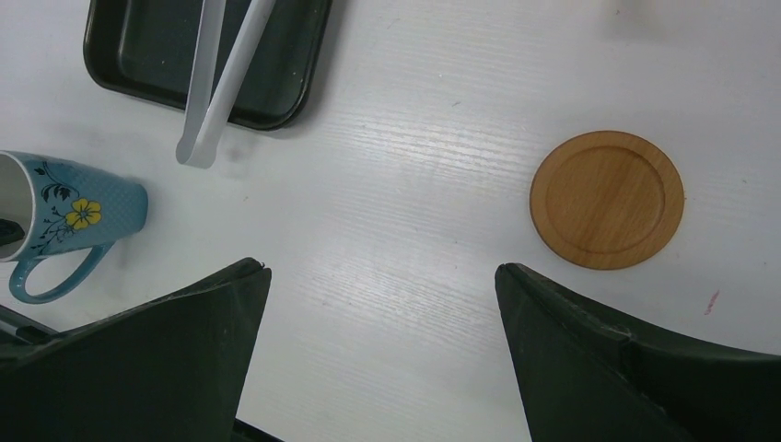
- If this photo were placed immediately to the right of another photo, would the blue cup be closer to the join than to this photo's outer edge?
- Yes
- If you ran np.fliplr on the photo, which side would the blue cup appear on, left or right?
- Right
